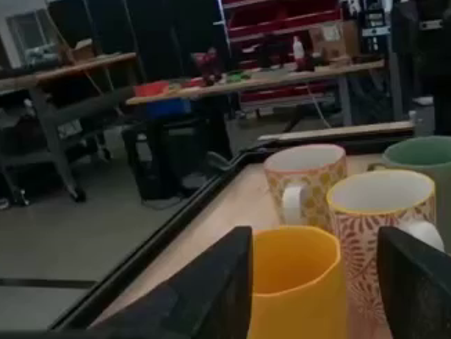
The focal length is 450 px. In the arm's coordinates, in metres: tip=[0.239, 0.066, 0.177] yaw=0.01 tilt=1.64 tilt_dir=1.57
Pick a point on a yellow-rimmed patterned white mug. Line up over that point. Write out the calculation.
Yellow-rimmed patterned white mug: at (379, 198)
Spot straight below the gripper: below the picture
Error right in the picture ≈ 0.055 m
Error up in the picture ≈ 0.242 m
Picture right, in the arm's axes = (cos(yaw), sin(yaw)) = (cos(0.01), sin(0.01)) = (1.000, 0.010)
Picture up, in the arm's axes = (-sin(yaw), cos(yaw)) = (-0.010, 1.000)
Move = error right × picture right + error up × picture up = 0.055 × (1.000, 0.010) + 0.242 × (-0.010, 1.000) = (0.053, 0.243) m
Target = tip + move = (0.239, 0.066) + (0.053, 0.243) = (0.292, 0.309) m
Distance to move = √(0.053² + 0.243²) = 0.249 m
Lined up before the move (within 0.02 m)? 0.249 ≥ 0.02, so no
